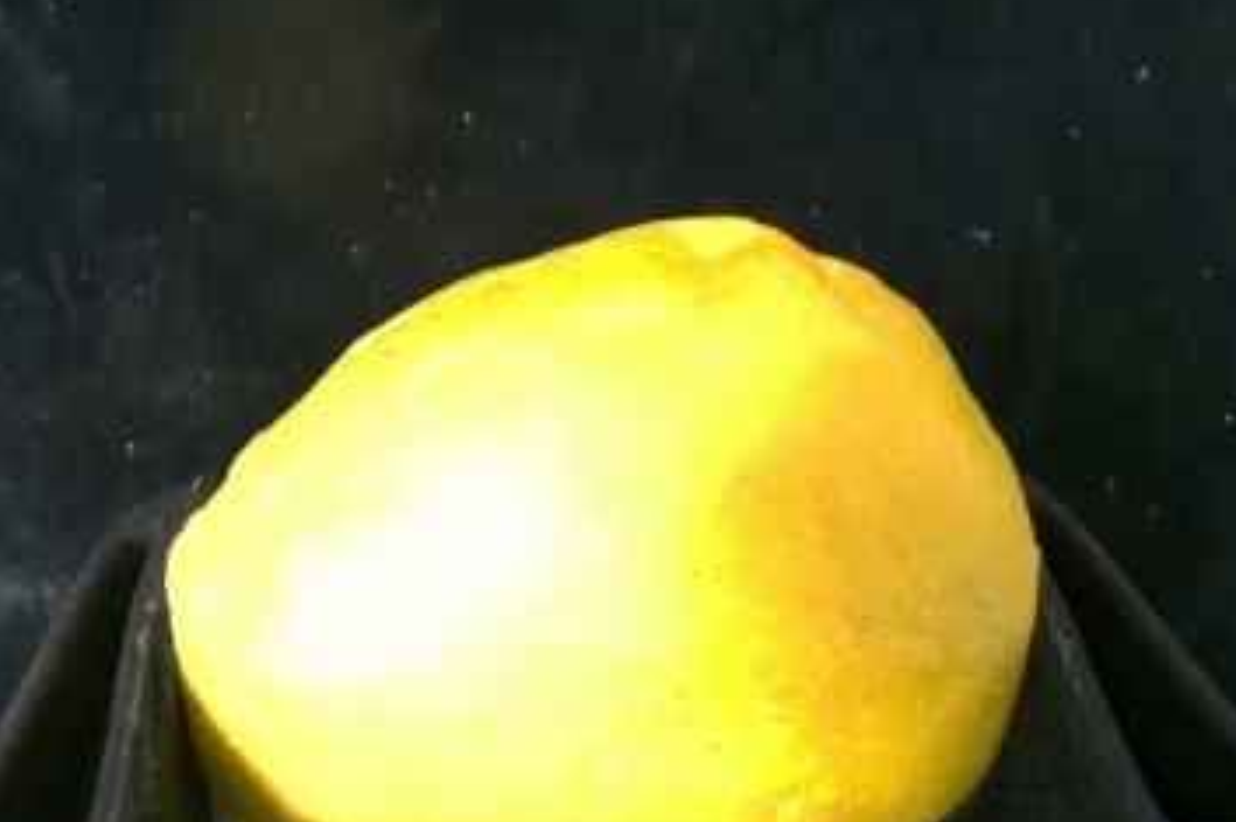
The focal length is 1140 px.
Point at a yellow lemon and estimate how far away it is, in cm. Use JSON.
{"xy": [603, 578], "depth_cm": 7.8}
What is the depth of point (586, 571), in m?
0.078
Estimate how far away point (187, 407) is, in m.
0.133
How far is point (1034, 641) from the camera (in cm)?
9.2
